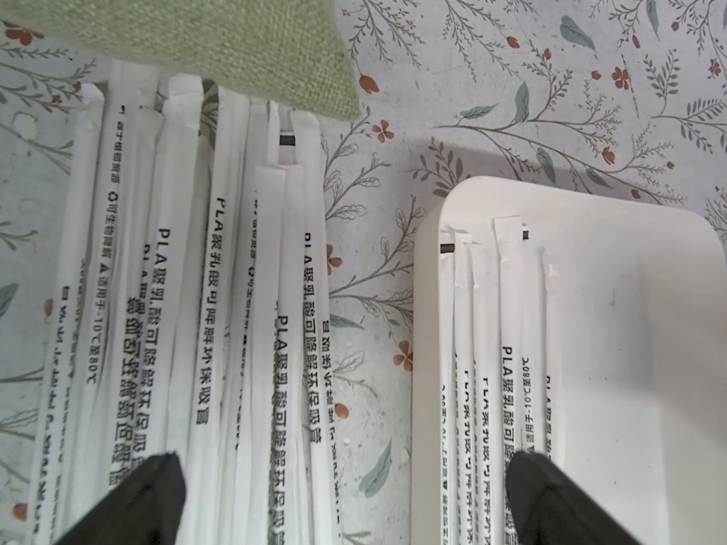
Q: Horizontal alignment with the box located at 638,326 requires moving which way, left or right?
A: Right
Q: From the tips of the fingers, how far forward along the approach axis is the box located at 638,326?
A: 138 mm
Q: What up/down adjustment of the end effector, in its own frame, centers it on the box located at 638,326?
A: Down: 65 mm
